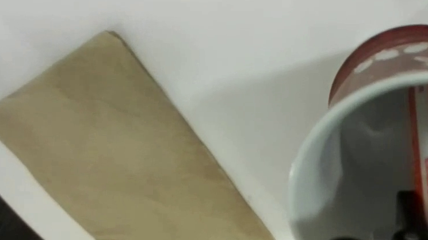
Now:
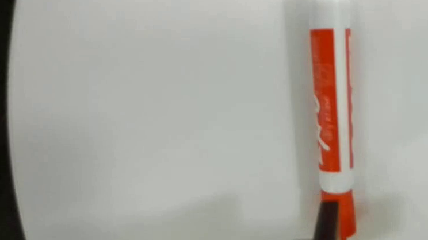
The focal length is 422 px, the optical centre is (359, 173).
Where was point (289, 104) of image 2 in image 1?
out of view
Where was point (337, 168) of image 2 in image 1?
out of view
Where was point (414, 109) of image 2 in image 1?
out of view
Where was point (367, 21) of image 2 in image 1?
out of view
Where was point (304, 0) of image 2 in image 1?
out of view
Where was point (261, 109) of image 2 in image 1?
out of view
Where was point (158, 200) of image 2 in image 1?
out of view
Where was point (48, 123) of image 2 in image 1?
out of view
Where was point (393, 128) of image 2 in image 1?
out of view
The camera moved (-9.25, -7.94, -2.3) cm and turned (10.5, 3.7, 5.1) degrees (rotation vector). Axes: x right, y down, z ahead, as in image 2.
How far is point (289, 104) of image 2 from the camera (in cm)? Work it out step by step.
Match in image 1: out of view, so can't triangulate
Estimated depth ≈ 19.9 cm
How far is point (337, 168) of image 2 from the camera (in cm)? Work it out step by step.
Match in image 1: out of view, so can't triangulate
Estimated depth ≈ 19.6 cm
